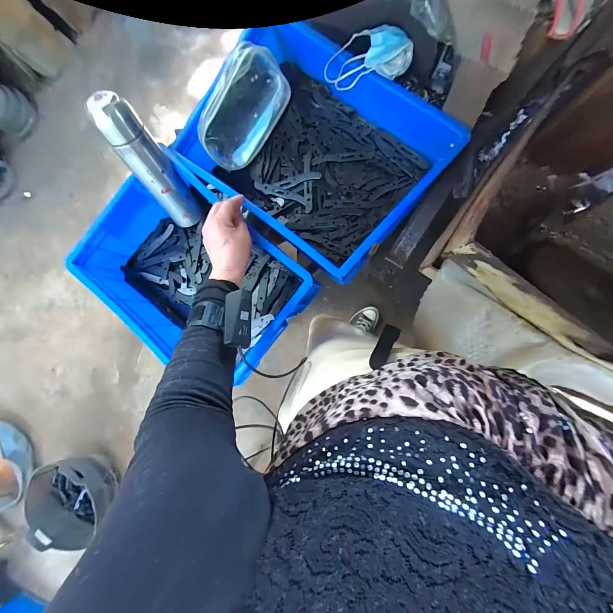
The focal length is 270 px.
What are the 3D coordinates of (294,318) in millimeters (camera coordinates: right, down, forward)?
(-55, 57, 1269)

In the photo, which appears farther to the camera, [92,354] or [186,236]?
[92,354]

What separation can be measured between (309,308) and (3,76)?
2.090 metres

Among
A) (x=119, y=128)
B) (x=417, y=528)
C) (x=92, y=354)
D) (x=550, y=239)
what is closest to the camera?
(x=417, y=528)

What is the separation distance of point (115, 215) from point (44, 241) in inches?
57.34

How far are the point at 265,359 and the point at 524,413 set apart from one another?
1.120m

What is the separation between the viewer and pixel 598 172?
463 millimetres

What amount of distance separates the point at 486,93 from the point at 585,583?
0.495m

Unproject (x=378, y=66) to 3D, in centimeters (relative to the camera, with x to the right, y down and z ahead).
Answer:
(10.9, -36.5, 41.6)

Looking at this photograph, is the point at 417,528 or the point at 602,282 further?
the point at 602,282

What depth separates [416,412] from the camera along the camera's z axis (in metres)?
0.170

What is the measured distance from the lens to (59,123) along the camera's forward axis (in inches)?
53.75

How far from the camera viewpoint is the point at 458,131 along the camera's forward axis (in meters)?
0.418

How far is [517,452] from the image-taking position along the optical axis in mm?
152

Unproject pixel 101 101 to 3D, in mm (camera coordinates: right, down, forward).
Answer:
(-289, -290, 387)

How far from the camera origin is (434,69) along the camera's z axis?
421mm

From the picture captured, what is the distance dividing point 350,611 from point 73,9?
216.1 centimetres

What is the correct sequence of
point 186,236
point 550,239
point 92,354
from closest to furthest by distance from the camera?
point 550,239 → point 186,236 → point 92,354

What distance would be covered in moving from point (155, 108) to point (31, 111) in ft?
2.051

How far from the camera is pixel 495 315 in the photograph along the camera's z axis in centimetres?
44.8

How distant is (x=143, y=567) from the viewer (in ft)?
0.393

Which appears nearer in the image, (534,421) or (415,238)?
(534,421)

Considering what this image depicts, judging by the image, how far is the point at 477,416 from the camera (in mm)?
160
